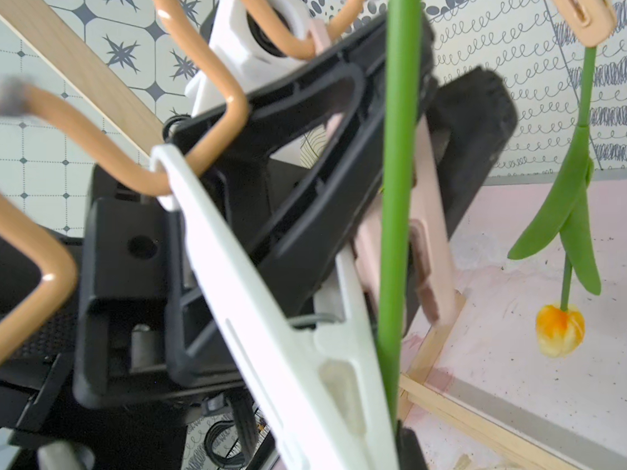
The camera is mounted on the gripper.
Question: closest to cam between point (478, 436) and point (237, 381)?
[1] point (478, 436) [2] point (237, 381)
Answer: 2

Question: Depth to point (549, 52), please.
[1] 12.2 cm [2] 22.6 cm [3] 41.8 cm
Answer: 3

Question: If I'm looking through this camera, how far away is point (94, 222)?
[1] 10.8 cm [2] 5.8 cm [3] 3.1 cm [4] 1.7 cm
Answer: 1

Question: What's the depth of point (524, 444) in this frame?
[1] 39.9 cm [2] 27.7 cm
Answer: 2

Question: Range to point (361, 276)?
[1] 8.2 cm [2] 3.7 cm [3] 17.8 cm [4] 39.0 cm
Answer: 1

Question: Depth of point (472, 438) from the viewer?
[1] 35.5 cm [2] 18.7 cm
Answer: 1

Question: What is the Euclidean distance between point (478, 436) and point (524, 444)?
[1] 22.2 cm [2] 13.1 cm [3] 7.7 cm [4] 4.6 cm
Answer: 3

